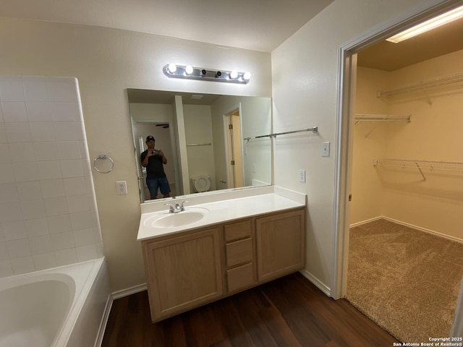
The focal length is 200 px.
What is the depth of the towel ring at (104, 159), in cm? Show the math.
Edges: (92, 164), (114, 164)
Physical size ~ 18.2 cm
Apparent size = 114 - 92 = 22 px
Distance from the camera = focal length * physical size / apparent size = 200 * 18.2 / 22 = 165.5 cm
